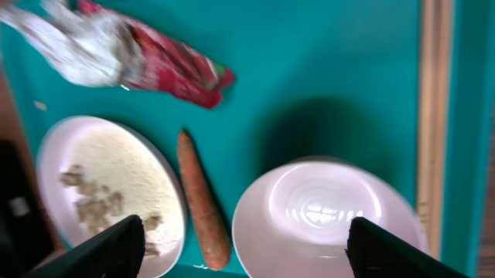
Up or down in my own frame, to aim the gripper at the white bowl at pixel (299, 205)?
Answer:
down
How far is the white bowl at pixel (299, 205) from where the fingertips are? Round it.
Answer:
~11cm
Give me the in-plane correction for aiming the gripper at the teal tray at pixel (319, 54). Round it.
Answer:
5cm right, then 5cm up
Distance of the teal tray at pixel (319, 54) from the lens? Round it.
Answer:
~18cm
